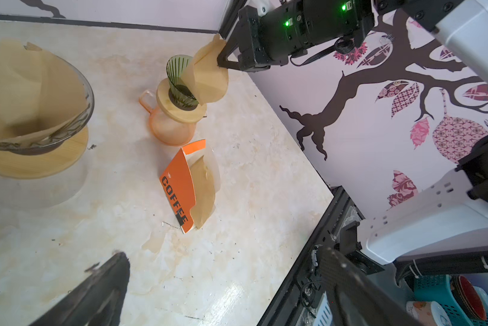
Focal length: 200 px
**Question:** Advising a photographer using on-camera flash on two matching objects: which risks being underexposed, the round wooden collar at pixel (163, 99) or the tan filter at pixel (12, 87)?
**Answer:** the round wooden collar

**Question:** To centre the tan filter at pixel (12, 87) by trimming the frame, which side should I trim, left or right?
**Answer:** right

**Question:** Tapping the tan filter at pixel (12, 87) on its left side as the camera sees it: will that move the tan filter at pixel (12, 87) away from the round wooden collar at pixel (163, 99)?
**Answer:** no

